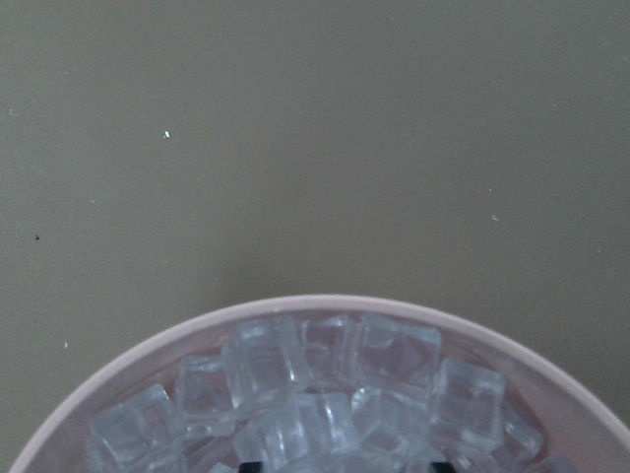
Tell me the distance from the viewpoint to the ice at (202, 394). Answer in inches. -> 5.8 in
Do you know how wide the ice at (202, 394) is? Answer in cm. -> 1.8 cm
